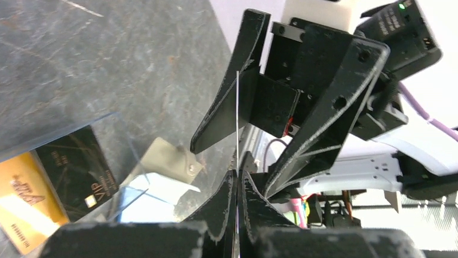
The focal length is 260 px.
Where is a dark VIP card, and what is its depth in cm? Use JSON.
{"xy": [70, 157], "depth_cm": 26.2}
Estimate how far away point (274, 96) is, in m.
0.231
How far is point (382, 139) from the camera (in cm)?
35.8
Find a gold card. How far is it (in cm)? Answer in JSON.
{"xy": [19, 199], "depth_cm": 23.6}
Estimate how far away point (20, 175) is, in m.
0.238
